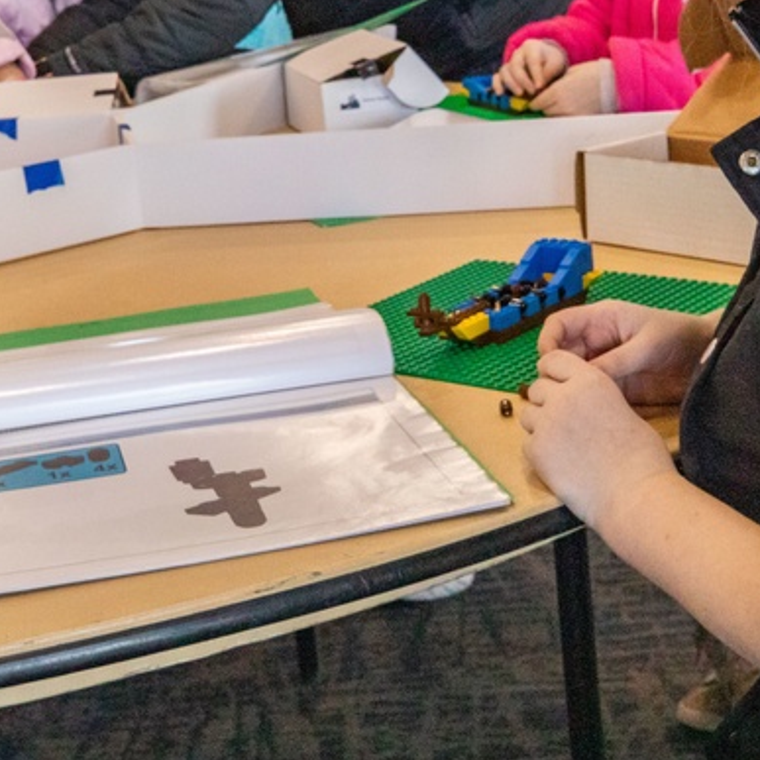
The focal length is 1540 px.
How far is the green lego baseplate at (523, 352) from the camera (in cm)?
118.0
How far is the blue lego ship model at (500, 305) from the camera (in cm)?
116.8
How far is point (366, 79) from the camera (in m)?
1.757
